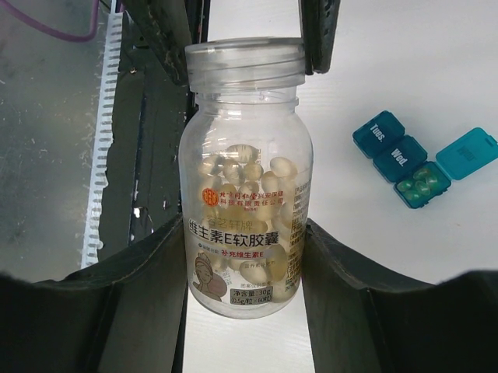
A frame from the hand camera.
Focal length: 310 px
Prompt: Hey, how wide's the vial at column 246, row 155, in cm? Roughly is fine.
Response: About 5 cm.

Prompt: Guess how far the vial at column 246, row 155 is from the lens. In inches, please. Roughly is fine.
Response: It's roughly 4 in from the lens.

